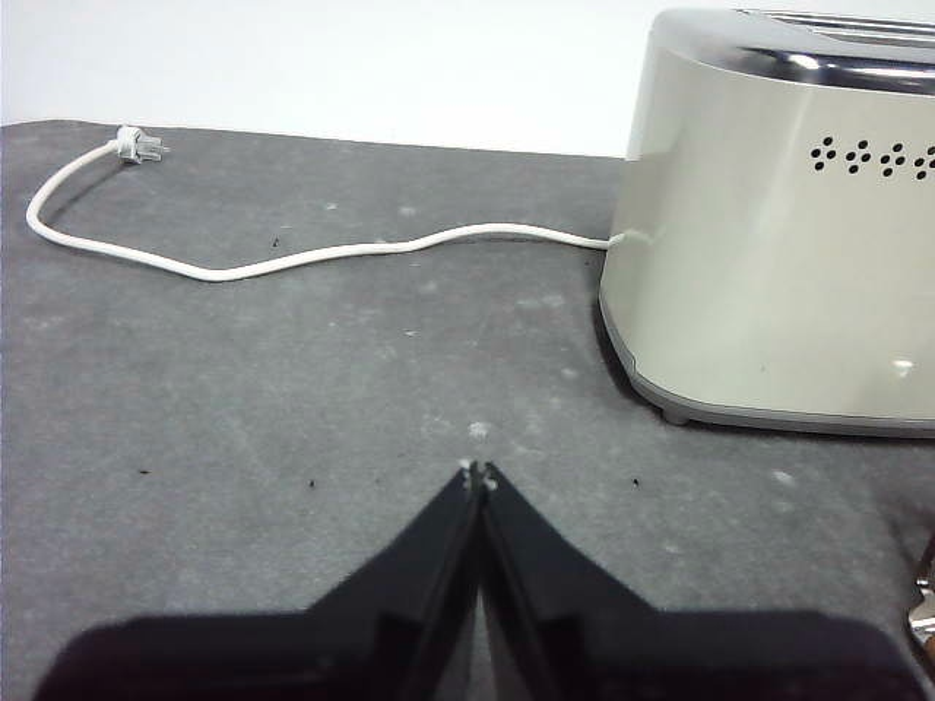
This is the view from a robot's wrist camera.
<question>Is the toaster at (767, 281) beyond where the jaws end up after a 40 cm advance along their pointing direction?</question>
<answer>no</answer>
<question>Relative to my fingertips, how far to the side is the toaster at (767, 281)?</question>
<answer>Roughly 12.1 cm right.</answer>
